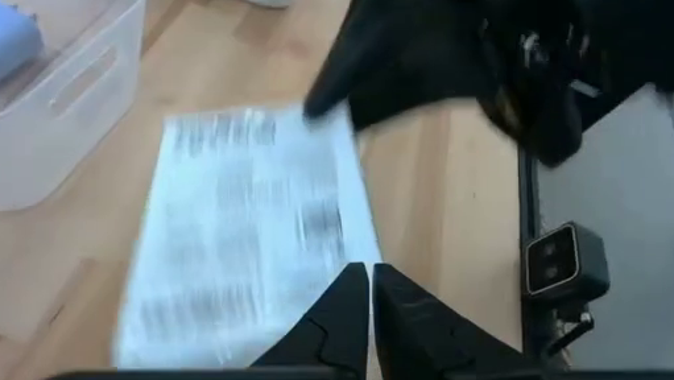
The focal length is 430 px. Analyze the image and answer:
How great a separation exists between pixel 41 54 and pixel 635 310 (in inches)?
75.61

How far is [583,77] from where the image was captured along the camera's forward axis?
0.156m

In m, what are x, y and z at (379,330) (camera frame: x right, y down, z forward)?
(0.009, 0.030, 0.091)

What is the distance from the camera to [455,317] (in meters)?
0.074

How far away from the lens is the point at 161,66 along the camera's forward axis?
315 mm

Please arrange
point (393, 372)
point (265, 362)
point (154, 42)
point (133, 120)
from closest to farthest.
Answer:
point (265, 362), point (393, 372), point (133, 120), point (154, 42)

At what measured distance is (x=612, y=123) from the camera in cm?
225.9

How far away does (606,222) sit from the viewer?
5.896 feet

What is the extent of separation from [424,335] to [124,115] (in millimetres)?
276

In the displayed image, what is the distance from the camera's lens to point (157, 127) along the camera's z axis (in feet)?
0.942

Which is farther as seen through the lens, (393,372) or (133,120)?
(133,120)

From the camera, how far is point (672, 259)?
1813 mm

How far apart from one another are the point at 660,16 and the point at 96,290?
26.5 centimetres

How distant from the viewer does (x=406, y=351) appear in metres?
0.073

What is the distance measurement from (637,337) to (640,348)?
0.142ft

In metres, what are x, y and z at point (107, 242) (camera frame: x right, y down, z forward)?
(-0.129, 0.029, 0.237)

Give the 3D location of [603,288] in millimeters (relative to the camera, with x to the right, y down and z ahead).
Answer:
(172, 64, 274)

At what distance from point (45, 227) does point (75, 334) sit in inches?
2.48

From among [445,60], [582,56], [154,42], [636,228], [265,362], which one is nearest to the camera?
[265,362]

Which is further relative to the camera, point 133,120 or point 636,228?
point 636,228

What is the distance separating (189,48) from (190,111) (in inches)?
2.54

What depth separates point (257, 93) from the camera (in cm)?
33.4

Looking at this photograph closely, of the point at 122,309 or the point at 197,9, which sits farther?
the point at 197,9
